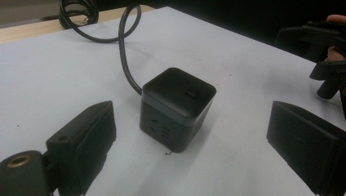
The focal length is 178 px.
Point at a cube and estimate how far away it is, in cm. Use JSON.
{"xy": [175, 107], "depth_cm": 15.4}
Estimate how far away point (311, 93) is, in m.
0.332
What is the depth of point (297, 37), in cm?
27.3
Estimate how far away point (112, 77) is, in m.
0.258
